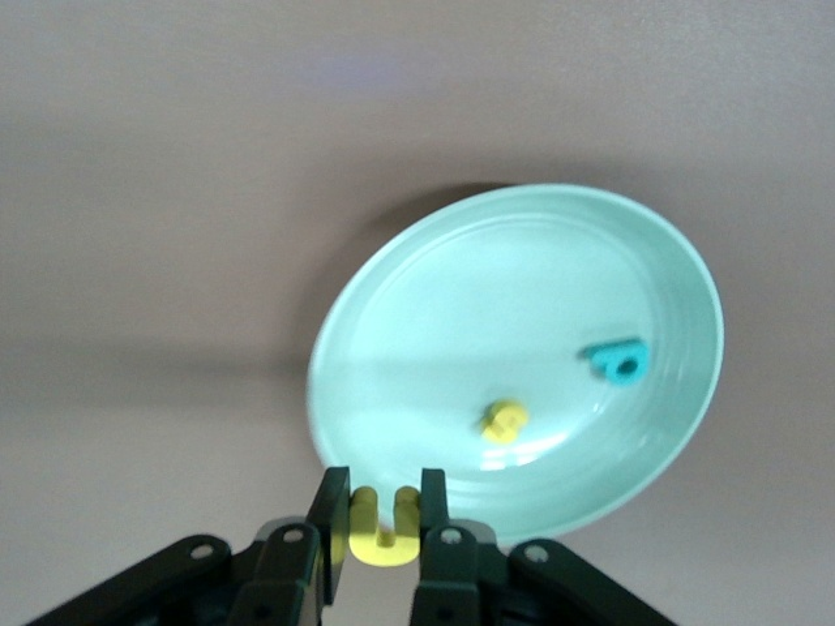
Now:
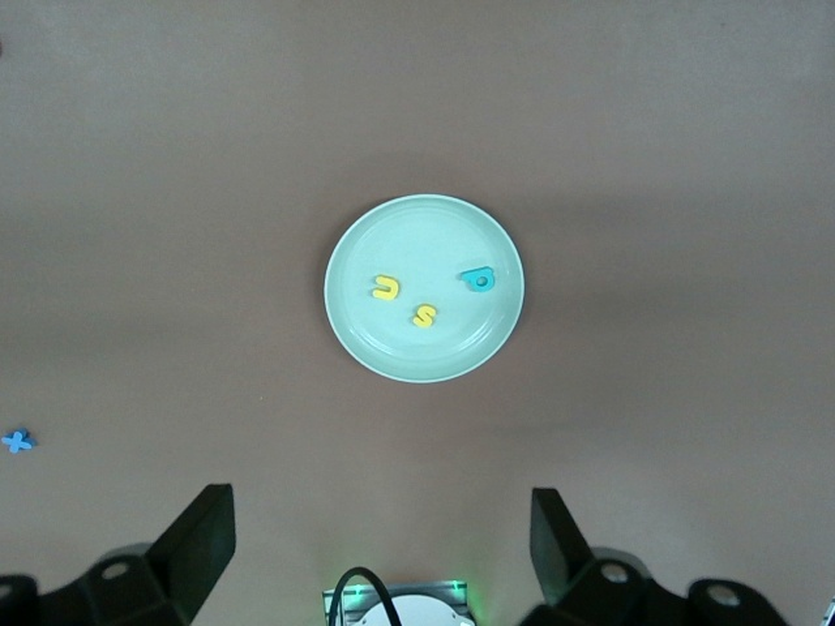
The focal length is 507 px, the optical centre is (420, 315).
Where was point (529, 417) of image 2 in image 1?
[639, 581]
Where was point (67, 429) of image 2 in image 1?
out of view
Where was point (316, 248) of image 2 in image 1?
[287, 275]
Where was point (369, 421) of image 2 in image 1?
[365, 586]
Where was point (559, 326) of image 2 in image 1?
[728, 444]
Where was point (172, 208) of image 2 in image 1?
out of view
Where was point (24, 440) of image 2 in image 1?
out of view
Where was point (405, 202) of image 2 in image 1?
[499, 194]
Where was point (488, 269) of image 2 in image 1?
[639, 343]
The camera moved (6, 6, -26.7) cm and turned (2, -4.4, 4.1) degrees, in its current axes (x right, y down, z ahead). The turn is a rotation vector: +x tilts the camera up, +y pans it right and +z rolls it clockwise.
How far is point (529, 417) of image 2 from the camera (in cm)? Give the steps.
Match in image 1: (639, 581)
Lens distortion: small
With the camera's turn undone = (639, 581) rotated by (-2, 4.4, -4.1) degrees = (712, 596)
Parallax in x = 712 - 529 = 183 px
Pixels from centre = 712 - 420 = 292 px
Depth = (focal length * move right - pixels from centre * move ahead) / parallax = (507 * 6 - 292 * (-26.7)) / 183 = (3042 - (-7796.4)) / 183 = 10838.4 / 183 = 59.2 cm
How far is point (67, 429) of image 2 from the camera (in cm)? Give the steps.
Match in image 1: out of view, so can't triangulate
Depth ≈ 55.5 cm
